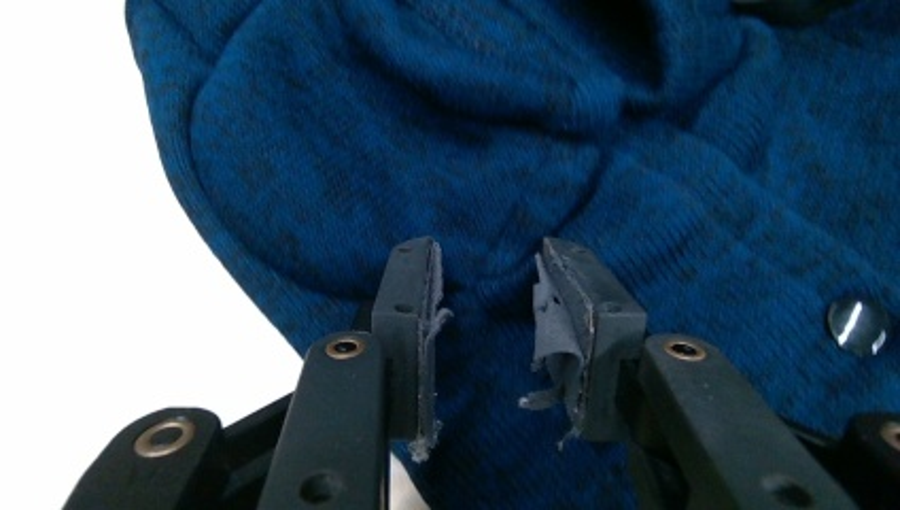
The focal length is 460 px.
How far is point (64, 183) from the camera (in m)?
0.136
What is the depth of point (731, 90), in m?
0.103
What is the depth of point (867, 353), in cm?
8.2
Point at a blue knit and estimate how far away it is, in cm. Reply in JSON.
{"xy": [404, 128], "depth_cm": 10.4}
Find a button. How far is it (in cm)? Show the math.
Position in the image: (856, 324)
Opposite edges: (856, 298), (856, 353)
Apparent size = 353 - 298 = 55 px
True size: about 1.0 cm
Distance = focal length * true size / apparent size = 460 * 1.0 / 55 = 8.4 cm
